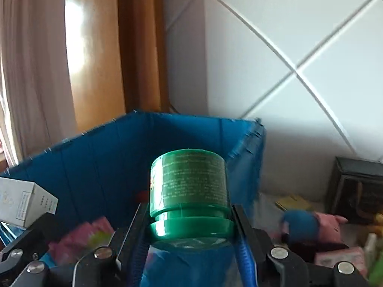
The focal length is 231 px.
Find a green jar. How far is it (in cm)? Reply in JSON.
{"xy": [189, 193], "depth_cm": 10.0}
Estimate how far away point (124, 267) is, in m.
0.07
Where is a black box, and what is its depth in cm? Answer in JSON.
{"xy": [369, 190], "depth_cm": 51.9}
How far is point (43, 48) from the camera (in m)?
1.10
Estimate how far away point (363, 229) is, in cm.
53.7
